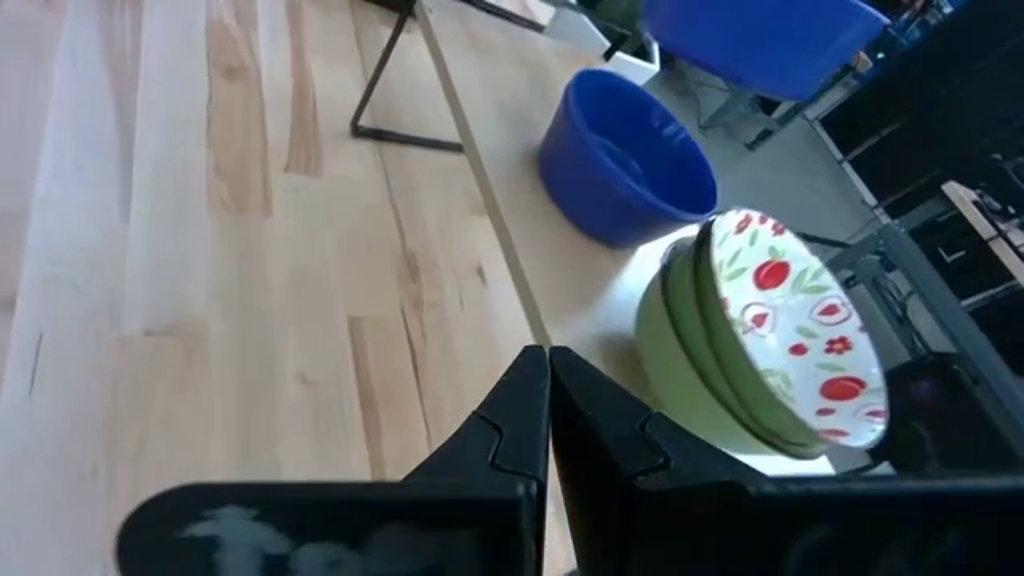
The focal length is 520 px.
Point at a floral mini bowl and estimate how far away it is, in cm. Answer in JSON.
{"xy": [794, 335], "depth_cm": 28.3}
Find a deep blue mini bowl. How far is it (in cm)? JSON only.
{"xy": [656, 165], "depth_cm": 36.6}
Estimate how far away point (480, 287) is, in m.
0.456
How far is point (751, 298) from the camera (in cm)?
28.8
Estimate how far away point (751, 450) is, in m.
0.223
